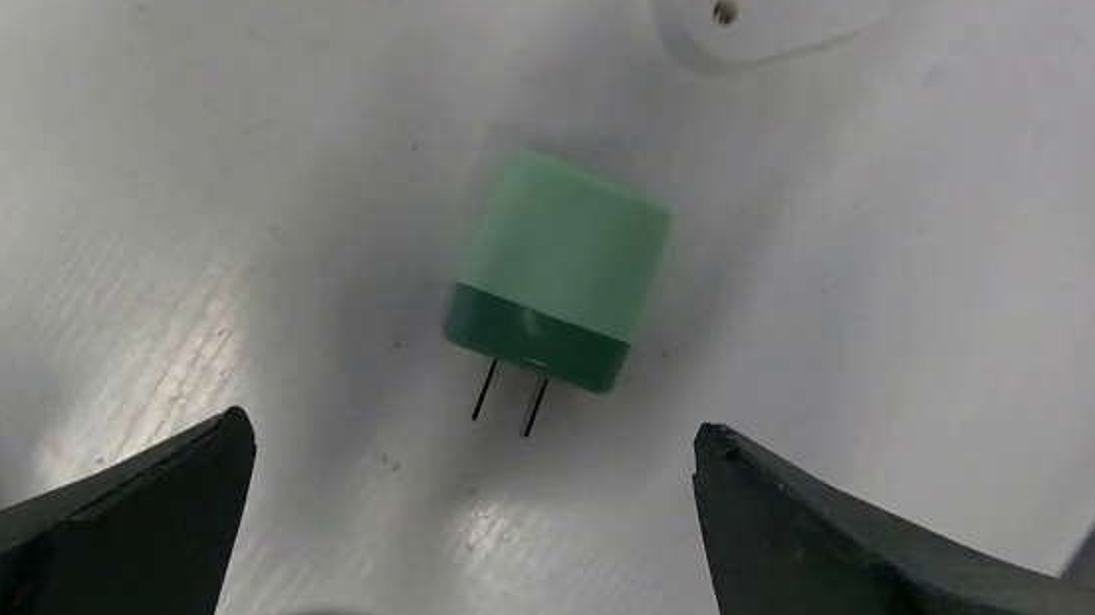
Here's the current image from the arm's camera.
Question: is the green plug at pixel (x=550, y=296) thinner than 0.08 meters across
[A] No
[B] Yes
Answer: B

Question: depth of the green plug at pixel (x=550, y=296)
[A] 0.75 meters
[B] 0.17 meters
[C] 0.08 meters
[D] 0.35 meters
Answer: B

